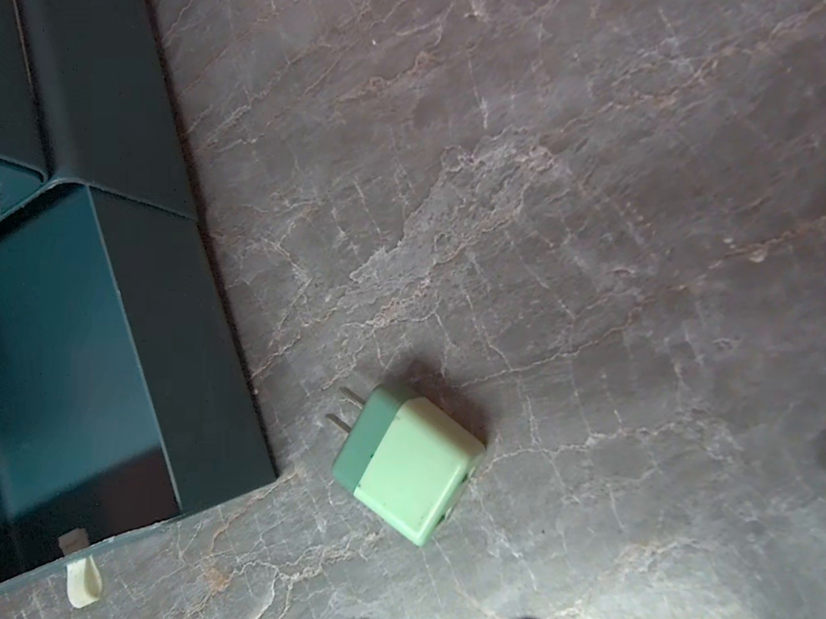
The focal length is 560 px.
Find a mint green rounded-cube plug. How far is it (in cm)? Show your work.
Location: (408, 459)
Edge pixels: (356, 421), (455, 498)
Size in pixels = sqrt((455 - 356)^2 + (498 - 421)^2) = 125 px
Physical size: about 4.6 cm
Depth = focal length * physical size / size in pixels = 560 * 4.6 / 125 = 20.6 cm
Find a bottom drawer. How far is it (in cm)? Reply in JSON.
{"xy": [58, 406], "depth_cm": 31.1}
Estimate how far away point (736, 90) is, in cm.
19.7
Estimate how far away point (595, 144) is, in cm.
21.4
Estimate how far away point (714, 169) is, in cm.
19.8
